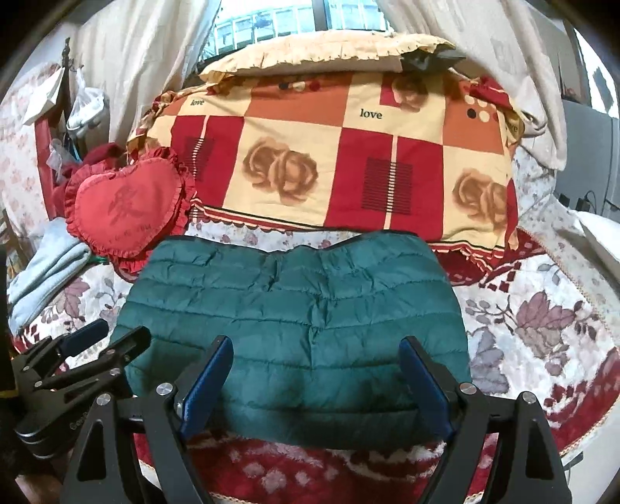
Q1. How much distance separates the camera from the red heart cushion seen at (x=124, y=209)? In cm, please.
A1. About 49.3 centimetres.

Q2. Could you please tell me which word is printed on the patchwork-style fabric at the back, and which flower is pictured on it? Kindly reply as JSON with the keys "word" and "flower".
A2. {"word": "love", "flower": "rose"}

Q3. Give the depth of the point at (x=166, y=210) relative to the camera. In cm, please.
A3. About 56.4 centimetres.

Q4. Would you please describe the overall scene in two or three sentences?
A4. A quilted dark green item lies spread out on a bed with a floral cover, with black and blue gripper fingers in the foreground. Behind it are a red heart-shaped cushion with a ruffled edge and a large piece of fabric in red, orange and cream squares. Pale curtains hang on either side of a window at the back, and some light blue-grey cloth lies on the left.

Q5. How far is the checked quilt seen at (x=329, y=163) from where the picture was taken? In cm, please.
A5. About 53.6 centimetres.

